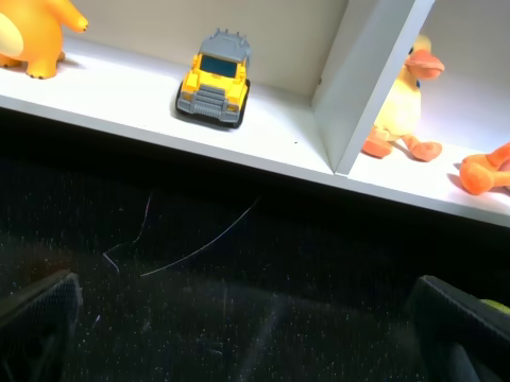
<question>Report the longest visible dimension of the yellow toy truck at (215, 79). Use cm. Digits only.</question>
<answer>7.8</answer>
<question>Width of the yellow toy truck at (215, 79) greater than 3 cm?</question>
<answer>Yes.</answer>
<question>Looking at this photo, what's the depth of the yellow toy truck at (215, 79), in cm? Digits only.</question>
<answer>29.6</answer>
